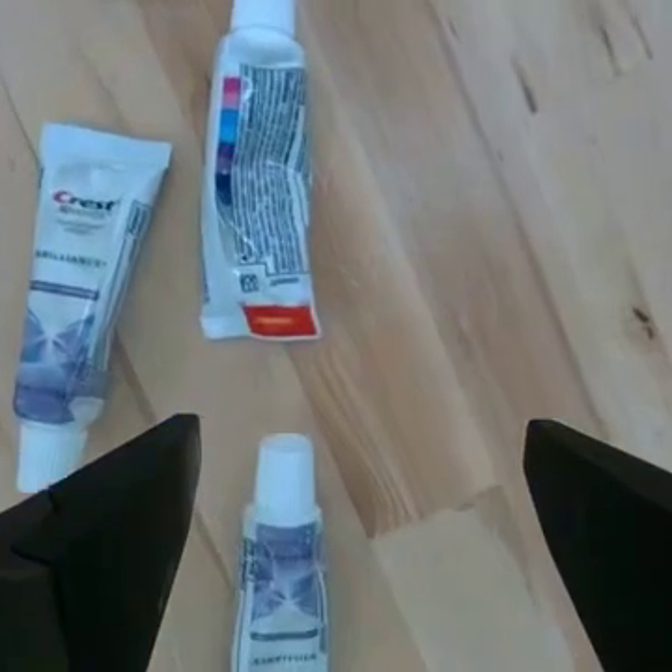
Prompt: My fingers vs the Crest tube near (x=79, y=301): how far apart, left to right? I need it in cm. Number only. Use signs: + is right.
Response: -7.1

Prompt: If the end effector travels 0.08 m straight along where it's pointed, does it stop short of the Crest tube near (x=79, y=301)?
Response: no

